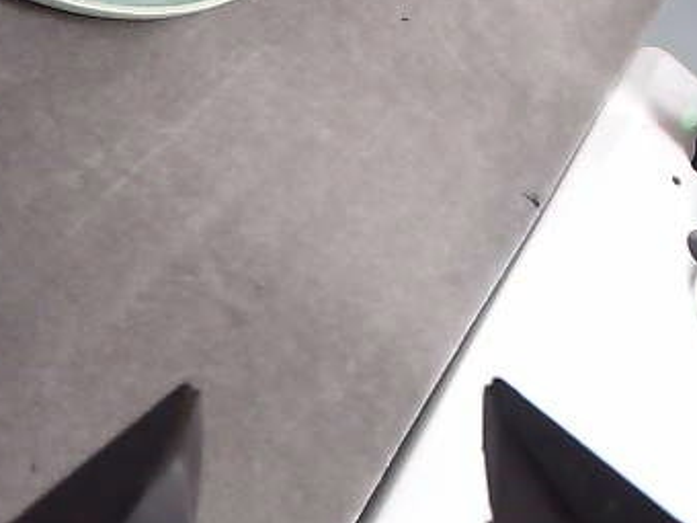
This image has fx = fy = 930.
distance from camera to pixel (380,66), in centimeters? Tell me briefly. The distance from the camera to pixel (380,66) is 42.2 cm.
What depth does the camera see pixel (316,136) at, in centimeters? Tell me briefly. In this image, the depth of pixel (316,136) is roughly 39.3 cm.
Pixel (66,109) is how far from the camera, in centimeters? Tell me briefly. The depth of pixel (66,109) is 34.2 cm.
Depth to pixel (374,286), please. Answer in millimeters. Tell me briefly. Pixel (374,286) lies at roughly 382 mm from the camera.
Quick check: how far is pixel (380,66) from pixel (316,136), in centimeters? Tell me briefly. The distance from pixel (380,66) to pixel (316,136) is 5.5 cm.
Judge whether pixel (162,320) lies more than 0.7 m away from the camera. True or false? false
